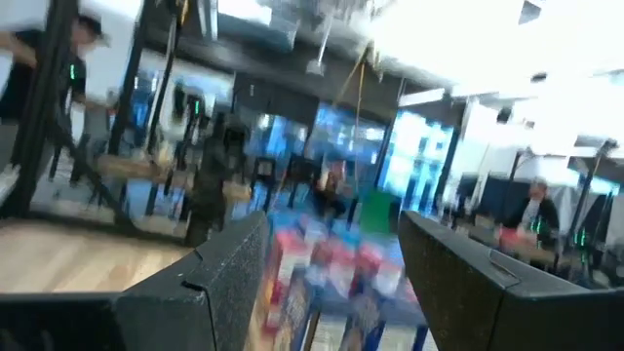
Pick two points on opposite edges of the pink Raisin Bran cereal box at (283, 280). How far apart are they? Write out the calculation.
Actual size: about 13.2 cm
Opposite edges: (269, 332), (296, 234)
Apparent size = sqrt((296 - 269)^2 + (332 - 234)^2) = 102 px
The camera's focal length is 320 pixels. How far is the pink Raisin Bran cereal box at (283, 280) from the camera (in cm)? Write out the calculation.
Distance from the camera = focal length * actual size / apparent size = 320 * 13.2 / 102 = 41.4 cm
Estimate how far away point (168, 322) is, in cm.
4.6
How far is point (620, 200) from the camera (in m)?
2.971
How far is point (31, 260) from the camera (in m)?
0.502
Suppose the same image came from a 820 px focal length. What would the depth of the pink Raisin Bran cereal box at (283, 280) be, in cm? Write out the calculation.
Distance from the camera = focal length * actual size / apparent size = 820 * 13.2 / 102 = 106.1 cm
